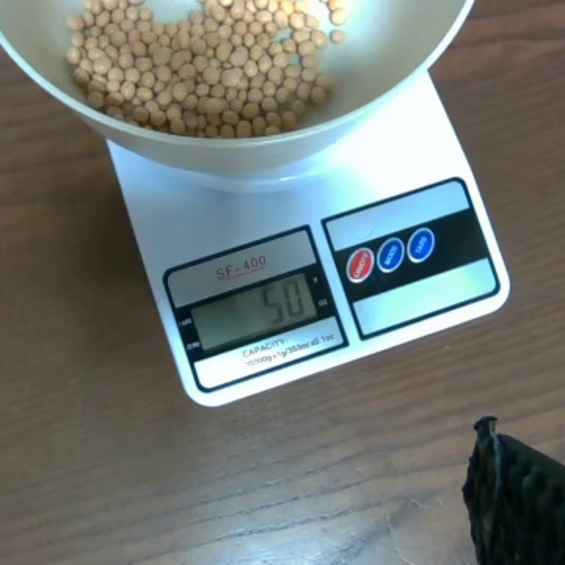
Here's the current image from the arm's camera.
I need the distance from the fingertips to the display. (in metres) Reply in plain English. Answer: From the fingertips, the distance to the display comes to 0.128 metres.
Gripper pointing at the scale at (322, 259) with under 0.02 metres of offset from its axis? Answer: No
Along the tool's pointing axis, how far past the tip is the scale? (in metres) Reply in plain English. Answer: To be level with the scale, the gripper must still advance 0.134 metres.
